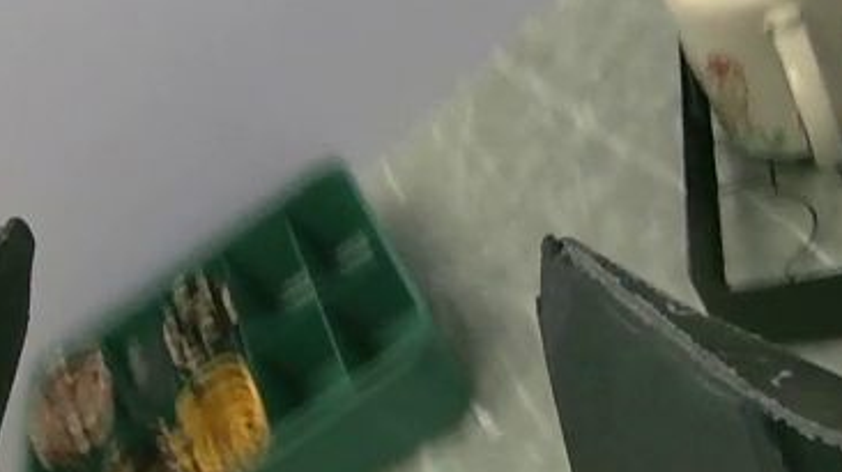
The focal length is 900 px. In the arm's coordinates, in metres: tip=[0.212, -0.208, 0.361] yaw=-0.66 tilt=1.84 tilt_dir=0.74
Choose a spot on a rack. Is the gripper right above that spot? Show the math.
Rack: pixel (712, 256)
Where the gripper would land: below the image
Error right in the image ≈ 0.064 m
Error up in the image ≈ 0.260 m
Image right, in the arm's axes = (cos(yaw), sin(yaw)) = (cos(-0.66), sin(-0.66)) = (0.790, -0.613)
Image up, in the arm's axes = (-sin(yaw), cos(yaw)) = (0.613, 0.790)
Move = error right * image right + error up * image up = 0.064 * (0.790, -0.613) + 0.260 * (0.613, 0.790) = (0.210, 0.166) m
Target = tip + move = (0.212, -0.208) + (0.210, 0.166) = (0.422, -0.042) m
Distance to move = sqrt(0.210^2 + 0.166^2) = 0.268 m
Lined up (within 0.02 m)? 0.268 >= 0.02, so no
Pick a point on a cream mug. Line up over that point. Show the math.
Cream mug: pixel (783, 26)
Where the gripper would land: below the image
Error right in the image ≈ 0.148 m
Error up in the image ≈ 0.307 m
Image right, in the arm's axes = (cos(yaw), sin(yaw)) = (cos(-0.66), sin(-0.66)) = (0.790, -0.613)
Image up, in the arm's axes = (-sin(yaw), cos(yaw)) = (0.613, 0.790)
Move = error right * image right + error up * image up = 0.148 * (0.790, -0.613) + 0.307 * (0.613, 0.790) = (0.305, 0.152) m
Target = tip + move = (0.212, -0.208) + (0.305, 0.152) = (0.517, -0.056) m
Distance to move = sqrt(0.305^2 + 0.152^2) = 0.341 m
Already lined up (within 0.02 m)? 0.341 >= 0.02, so no
